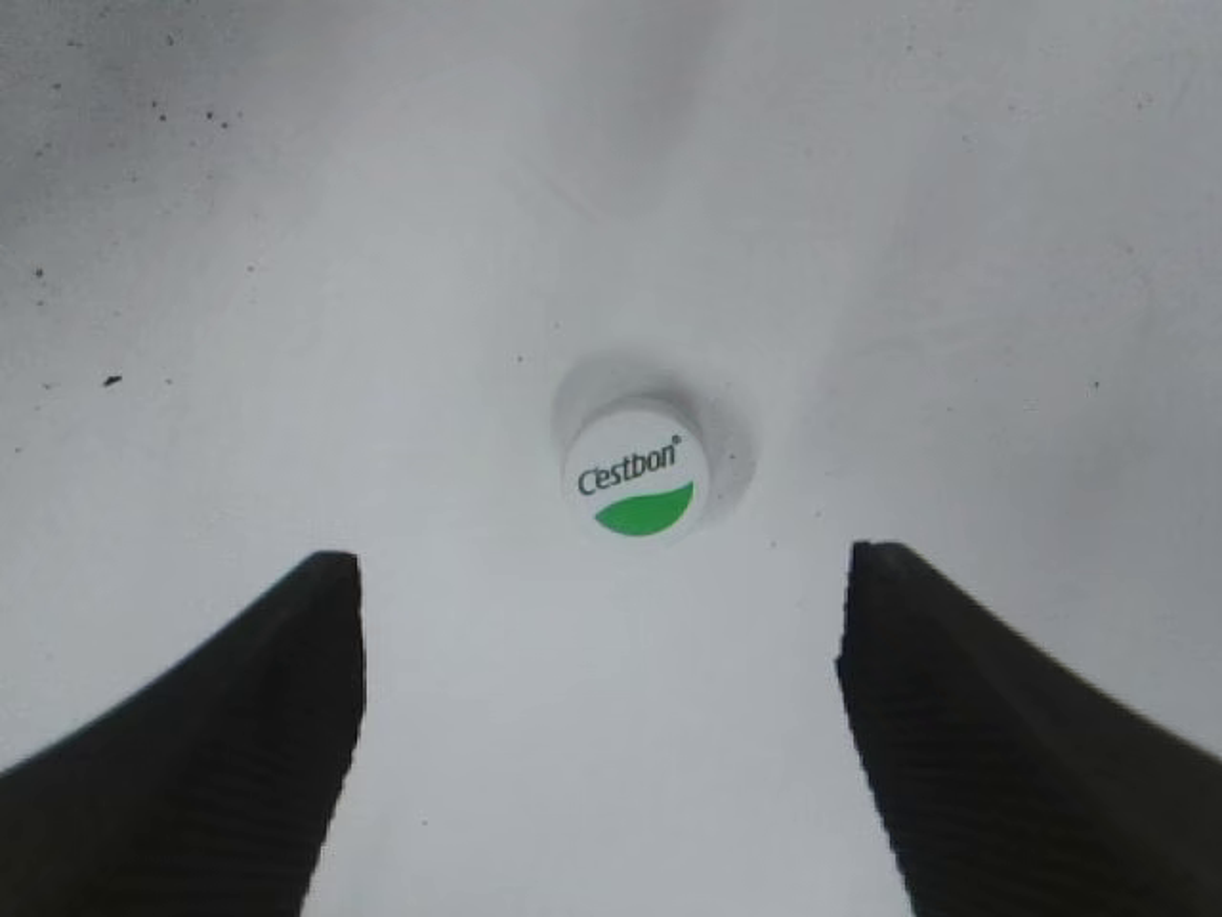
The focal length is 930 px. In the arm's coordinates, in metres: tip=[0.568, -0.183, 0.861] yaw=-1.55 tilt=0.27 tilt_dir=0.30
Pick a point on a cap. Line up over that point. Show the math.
Cap: pixel (638, 474)
Spot straight below the gripper: (624, 504)
Error right in the picture ~ 0.003 m
Error up in the picture ~ 0.006 m
Picture right, in the arm's axes = (cos(yaw), sin(yaw)) = (cos(-1.55), sin(-1.55)) = (0.021, -1.000)
Picture up, in the arm's axes = (-sin(yaw), cos(yaw)) = (1.000, 0.021)
Move = error right * picture right + error up * picture up = 0.003 * (0.021, -1.000) + 0.006 * (1.000, 0.021) = (0.006, -0.003) m
New position = tip + move = (0.568, -0.183) + (0.006, -0.003) = (0.574, -0.186) m
Length of the move = sqrt(0.006**2 + (-0.003)**2) = 0.007 m
Lined up before the move (within 0.02 m)? 0.007 < 0.02, so yes
